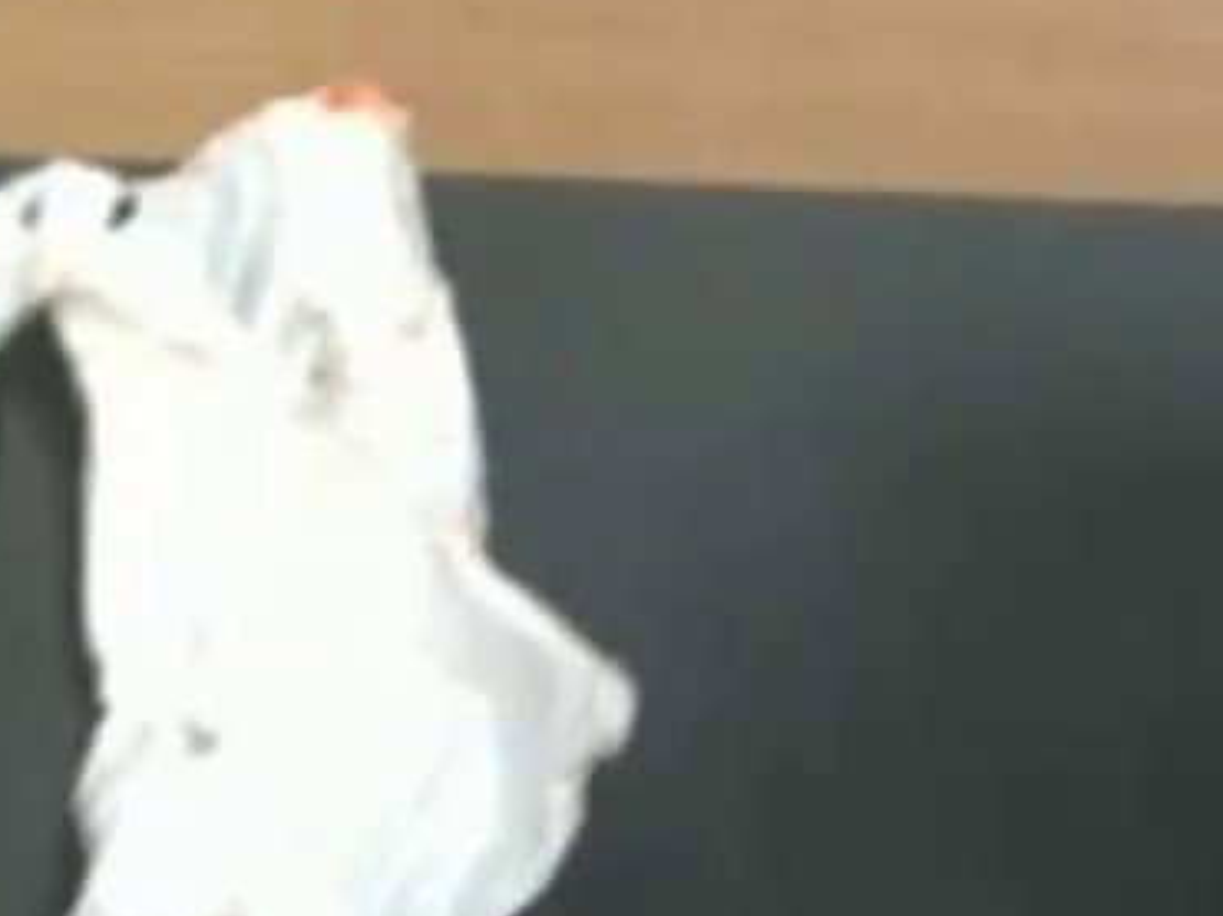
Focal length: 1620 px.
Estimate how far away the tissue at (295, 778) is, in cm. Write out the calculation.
True size ~ 6.4 cm
Endpoints: (77, 820), (633, 714)
Apparent size = sqrt((633 - 77)**2 + (820 - 714)**2) = 566 px
Distance = focal length * true size / apparent size = 1620 * 6.4 / 566 = 18.3 cm
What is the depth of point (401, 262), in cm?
24.3
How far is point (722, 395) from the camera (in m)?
0.270
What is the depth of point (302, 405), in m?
0.225
